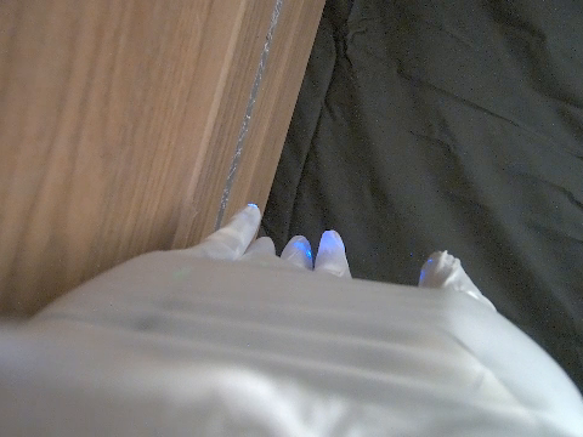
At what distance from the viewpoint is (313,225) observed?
1.800ft

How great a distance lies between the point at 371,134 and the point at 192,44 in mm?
438

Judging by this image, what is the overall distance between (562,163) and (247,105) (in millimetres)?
665

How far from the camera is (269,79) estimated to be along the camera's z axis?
32.6cm

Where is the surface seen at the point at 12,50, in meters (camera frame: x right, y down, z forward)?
(-0.079, -0.044, 0.086)

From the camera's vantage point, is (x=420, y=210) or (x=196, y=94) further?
(x=420, y=210)

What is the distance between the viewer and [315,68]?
54.1 cm

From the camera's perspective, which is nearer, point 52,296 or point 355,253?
point 52,296

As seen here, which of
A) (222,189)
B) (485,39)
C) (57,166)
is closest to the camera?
(57,166)

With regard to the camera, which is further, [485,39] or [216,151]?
[485,39]

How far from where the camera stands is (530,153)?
52.9cm

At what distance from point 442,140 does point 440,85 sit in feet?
0.335

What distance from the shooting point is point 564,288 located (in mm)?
530

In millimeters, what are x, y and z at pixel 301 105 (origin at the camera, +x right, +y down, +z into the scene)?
(23, -208, 543)

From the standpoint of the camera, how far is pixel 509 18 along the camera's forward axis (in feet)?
1.739

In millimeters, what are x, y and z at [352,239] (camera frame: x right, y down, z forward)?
(129, 41, 545)

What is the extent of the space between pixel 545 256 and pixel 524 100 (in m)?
0.309

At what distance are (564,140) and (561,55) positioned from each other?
6.37 inches

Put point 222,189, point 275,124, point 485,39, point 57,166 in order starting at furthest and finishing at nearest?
point 485,39 → point 275,124 → point 222,189 → point 57,166

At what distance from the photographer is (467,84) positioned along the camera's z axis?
53.3 cm

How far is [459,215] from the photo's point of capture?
0.536 m

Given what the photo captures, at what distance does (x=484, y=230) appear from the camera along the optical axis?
1.752 feet

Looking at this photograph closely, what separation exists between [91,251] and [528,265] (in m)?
0.724
